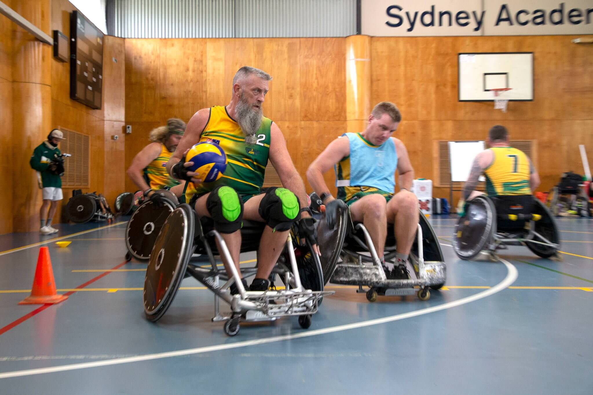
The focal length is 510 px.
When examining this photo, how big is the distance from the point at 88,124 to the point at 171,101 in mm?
2478

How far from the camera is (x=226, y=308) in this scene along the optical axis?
3207 mm

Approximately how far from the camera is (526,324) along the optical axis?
107 inches

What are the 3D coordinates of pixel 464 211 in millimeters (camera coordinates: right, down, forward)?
(1730, 141, 5258)

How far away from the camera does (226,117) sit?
9.62 feet

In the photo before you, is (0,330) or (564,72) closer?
(0,330)

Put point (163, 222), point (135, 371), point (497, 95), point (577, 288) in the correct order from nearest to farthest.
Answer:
point (135, 371)
point (577, 288)
point (163, 222)
point (497, 95)

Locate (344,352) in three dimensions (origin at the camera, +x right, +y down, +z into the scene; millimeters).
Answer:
(213, 681, 2238)

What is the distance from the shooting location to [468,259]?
5.21m

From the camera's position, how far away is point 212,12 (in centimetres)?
1401

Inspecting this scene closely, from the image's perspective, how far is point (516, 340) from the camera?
2.42 m

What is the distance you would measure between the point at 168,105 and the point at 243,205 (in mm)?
12051

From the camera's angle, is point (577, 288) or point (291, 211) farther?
point (577, 288)

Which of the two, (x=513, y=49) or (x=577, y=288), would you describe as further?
(x=513, y=49)

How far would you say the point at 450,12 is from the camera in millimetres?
14125

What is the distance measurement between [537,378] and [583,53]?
576 inches

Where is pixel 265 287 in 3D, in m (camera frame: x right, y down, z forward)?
(-0.16, 0.47, 2.66)

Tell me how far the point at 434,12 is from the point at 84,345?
14025 millimetres

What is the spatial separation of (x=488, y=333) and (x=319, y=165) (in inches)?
66.5

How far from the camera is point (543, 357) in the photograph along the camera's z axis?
2.16m

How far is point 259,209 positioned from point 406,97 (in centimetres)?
1221

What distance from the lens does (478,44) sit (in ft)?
45.7

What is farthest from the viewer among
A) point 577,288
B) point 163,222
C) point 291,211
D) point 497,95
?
point 497,95
